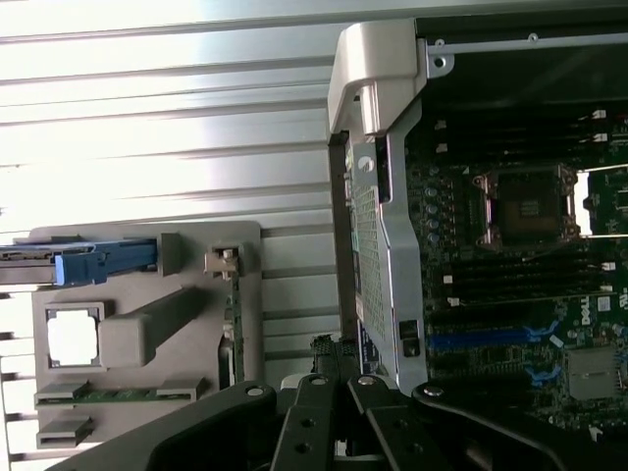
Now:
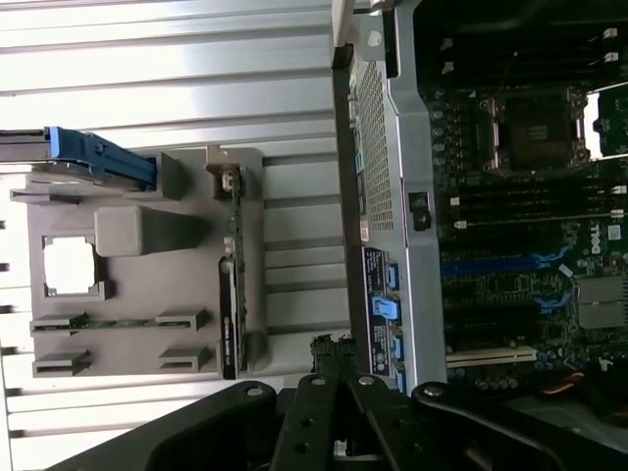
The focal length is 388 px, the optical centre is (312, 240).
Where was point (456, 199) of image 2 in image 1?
[449, 277]
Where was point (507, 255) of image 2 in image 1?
[499, 327]
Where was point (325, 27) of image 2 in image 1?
[322, 101]
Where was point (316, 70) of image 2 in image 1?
[313, 143]
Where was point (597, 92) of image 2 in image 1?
[586, 172]
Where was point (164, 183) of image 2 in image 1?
[164, 261]
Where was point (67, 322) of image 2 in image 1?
[70, 394]
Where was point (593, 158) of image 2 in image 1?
[583, 235]
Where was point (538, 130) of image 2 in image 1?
[529, 206]
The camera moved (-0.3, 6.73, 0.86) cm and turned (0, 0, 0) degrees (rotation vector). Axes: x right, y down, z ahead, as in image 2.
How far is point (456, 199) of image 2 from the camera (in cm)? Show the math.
Match in image 1: (449, 277)
Lens distortion: small
With the camera's turn undone = (449, 277) rotated by (0, 0, 0) degrees = (449, 277)
Parallax in y = 277 - 199 = 78 px
Pixels from centre = 277 - 240 = 37 px
Depth = (focal length * move down - pixels from centre * move ahead) / parallax = (388 * 6.73 - 37 * 0.86) / 78 = (2611.24 - 31.82) / 78 = 2579.42 / 78 = 33.1 cm
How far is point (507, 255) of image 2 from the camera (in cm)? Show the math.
Match in image 1: (499, 327)
Lens distortion: small
With the camera's turn undone = (499, 327) rotated by (0, 0, 0) degrees = (499, 327)
Parallax in y = 327 - 255 = 72 px
Pixels from centre = 327 - 240 = 87 px
Depth = (focal length * move down - pixels from centre * move ahead) / parallax = (388 * 6.73 - 87 * 0.86) / 72 = (2611.24 - 74.82) / 72 = 2536.42 / 72 = 35.2 cm
